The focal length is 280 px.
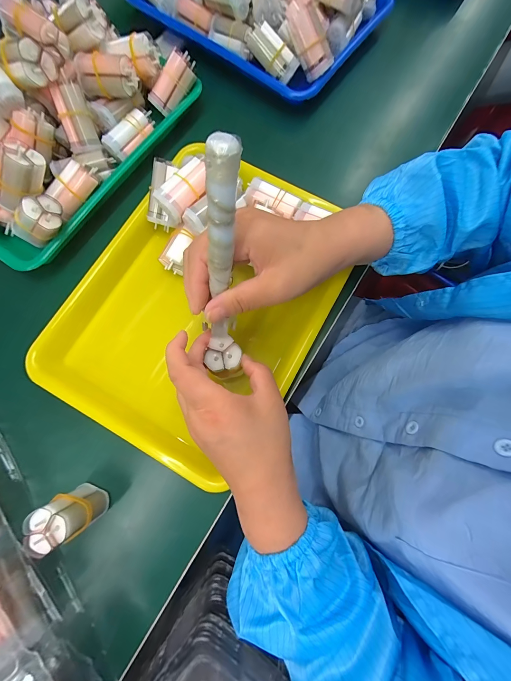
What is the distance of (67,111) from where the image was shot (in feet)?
1.01

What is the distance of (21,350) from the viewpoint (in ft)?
1.08

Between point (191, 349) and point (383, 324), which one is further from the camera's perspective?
point (383, 324)

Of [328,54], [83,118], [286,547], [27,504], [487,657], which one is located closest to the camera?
[487,657]

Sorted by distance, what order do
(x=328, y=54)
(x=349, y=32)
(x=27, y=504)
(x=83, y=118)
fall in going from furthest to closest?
1. (x=349, y=32)
2. (x=328, y=54)
3. (x=83, y=118)
4. (x=27, y=504)

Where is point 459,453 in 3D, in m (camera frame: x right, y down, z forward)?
(0.151, 0.084, 0.203)

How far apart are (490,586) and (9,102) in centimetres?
54.7

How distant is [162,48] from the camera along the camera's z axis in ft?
1.39

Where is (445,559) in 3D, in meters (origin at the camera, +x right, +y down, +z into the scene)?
(0.114, 0.132, 0.166)

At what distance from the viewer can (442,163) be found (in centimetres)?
22.6

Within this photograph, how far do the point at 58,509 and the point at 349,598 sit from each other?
0.24 meters

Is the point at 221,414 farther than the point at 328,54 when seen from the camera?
No

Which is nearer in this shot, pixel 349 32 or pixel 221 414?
pixel 221 414

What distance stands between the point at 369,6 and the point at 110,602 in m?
0.81

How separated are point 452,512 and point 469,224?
0.23m

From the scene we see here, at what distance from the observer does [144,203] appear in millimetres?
318

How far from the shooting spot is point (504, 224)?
0.801 feet

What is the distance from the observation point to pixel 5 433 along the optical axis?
0.30 meters

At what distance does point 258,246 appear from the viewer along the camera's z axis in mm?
188

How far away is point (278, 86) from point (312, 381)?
1.375ft

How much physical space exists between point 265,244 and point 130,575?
343 mm

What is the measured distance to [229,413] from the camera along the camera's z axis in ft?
0.64

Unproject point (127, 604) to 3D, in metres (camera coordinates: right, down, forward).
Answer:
(-0.126, 0.260, 0.270)
